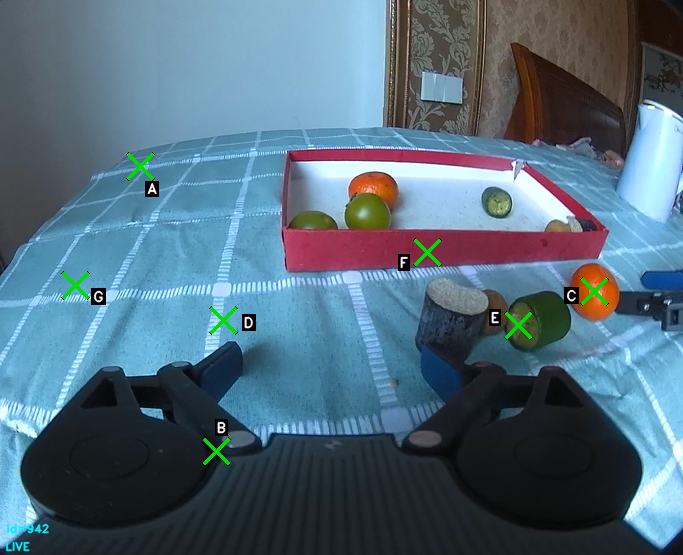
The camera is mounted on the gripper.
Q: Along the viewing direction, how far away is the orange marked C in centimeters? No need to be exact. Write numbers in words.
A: Seventeen centimetres.
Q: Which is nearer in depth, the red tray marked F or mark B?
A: Mark B.
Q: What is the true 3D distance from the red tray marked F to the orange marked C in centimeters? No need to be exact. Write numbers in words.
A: Thirteen centimetres.
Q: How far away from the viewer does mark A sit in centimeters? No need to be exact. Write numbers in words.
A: Forty-three centimetres.
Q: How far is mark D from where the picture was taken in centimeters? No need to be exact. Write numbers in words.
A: Eighteen centimetres.
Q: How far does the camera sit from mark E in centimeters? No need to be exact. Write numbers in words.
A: Sixteen centimetres.
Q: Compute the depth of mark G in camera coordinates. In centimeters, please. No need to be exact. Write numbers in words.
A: Twenty centimetres.
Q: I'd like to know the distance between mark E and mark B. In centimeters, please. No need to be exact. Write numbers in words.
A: Seventeen centimetres.
